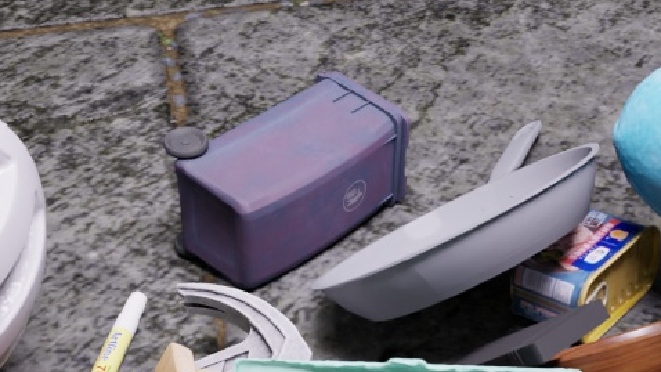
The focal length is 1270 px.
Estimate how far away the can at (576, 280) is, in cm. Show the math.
Edges: (531, 321), (657, 228)
Physical span ≈ 10.3 cm
Span in the image = √((657 − 531)² + (321 − 228)²) = 157 px
Distance = focal length × physical span / span in the image = 1270 × 10.3 / 157 = 83.3 cm
